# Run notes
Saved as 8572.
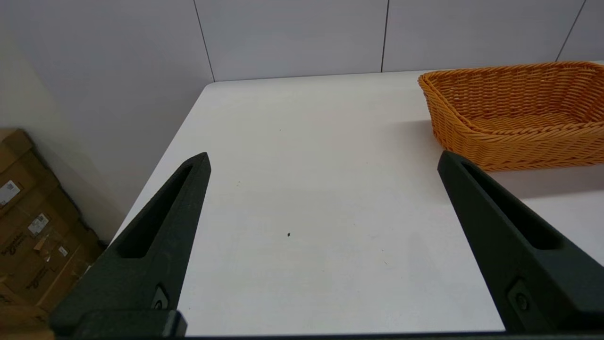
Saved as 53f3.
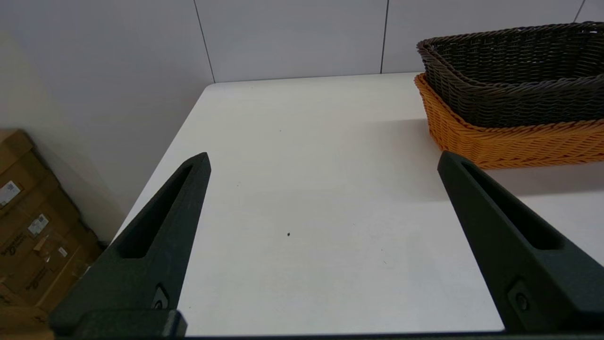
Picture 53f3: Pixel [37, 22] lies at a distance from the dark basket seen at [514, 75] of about 88.7 centimeters.
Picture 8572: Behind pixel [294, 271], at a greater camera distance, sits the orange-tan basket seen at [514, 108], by 20.7 centimeters.
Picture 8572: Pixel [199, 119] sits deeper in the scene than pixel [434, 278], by 25.3 centimeters.
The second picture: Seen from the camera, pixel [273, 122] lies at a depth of 55.6 centimeters.
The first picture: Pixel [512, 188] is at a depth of 41.0 centimeters.
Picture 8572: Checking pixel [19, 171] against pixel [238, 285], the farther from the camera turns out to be pixel [19, 171].
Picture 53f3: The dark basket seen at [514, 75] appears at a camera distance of 50.7 centimeters.
